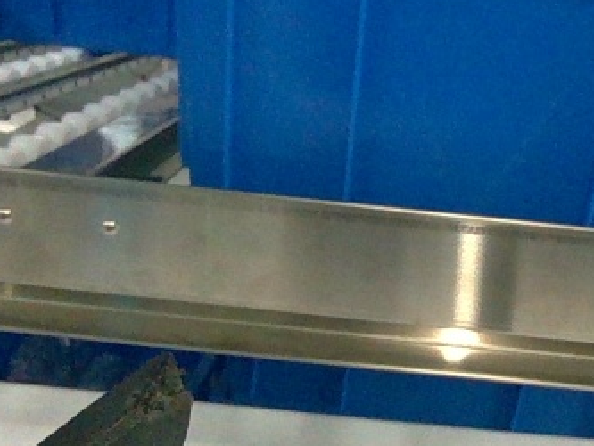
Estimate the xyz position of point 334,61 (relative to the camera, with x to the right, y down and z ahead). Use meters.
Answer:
(0.020, -0.083, 0.368)

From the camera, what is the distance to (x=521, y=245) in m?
0.36

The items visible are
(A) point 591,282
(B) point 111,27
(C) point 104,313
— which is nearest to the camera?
(A) point 591,282

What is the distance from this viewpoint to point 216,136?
1.304 feet

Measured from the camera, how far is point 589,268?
363 millimetres

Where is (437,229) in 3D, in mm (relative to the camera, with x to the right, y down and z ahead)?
(73, 3, 366)

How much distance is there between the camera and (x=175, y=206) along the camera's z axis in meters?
0.39

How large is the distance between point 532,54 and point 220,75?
0.16m

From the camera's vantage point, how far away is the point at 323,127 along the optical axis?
0.38 meters

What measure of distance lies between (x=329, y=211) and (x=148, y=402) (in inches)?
11.08

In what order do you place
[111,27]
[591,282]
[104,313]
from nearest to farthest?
[591,282] → [104,313] → [111,27]

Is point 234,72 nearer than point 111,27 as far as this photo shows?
Yes

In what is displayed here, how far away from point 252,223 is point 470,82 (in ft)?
0.44

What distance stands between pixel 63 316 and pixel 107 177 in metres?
0.09

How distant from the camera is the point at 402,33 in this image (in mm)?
356

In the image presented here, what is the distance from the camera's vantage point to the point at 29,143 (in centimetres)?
54.3

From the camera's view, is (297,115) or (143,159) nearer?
(297,115)

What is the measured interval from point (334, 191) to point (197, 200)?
73 millimetres

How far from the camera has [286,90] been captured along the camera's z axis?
1.243 feet

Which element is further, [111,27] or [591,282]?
[111,27]

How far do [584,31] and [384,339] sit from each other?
0.651ft

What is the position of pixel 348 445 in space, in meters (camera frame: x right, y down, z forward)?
(0.034, 0.145, 0.467)

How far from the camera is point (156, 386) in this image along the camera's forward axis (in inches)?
3.78
